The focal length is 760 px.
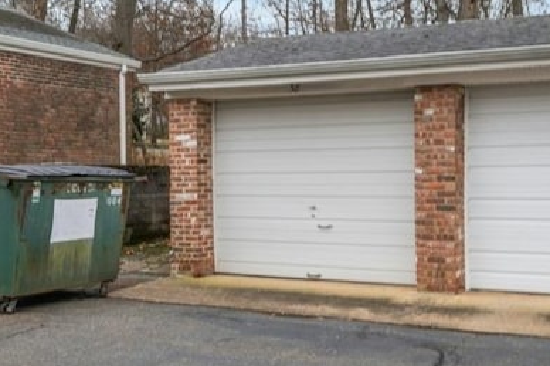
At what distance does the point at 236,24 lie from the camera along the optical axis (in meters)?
27.7

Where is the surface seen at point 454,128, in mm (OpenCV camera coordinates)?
(1800, -546, 7546)

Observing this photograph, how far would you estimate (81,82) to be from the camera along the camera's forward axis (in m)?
15.9

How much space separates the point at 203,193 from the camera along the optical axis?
29.9ft

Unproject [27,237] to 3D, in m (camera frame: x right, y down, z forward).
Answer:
(-2.33, 0.51, 7.43)

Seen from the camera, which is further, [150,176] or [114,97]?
[114,97]

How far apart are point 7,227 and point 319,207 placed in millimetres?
3292

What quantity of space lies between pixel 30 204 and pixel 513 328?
4562 mm

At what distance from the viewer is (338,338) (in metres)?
6.26

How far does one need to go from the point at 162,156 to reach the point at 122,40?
16.0 ft

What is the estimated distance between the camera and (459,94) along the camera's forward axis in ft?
25.1

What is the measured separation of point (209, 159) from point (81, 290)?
205cm

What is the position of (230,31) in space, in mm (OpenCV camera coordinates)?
(-1640, -5555, 27969)

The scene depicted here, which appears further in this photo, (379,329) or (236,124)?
(236,124)

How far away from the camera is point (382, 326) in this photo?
660cm

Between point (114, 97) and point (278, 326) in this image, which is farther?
point (114, 97)

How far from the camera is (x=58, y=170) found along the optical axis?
25.8ft

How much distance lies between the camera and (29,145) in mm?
14804

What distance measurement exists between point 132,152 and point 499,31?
1350 cm

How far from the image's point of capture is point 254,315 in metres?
7.21

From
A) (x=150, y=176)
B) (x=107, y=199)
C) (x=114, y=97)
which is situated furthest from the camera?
(x=114, y=97)

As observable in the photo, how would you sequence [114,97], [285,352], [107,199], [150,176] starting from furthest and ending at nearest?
[114,97], [150,176], [107,199], [285,352]

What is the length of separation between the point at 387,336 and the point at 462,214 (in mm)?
2023
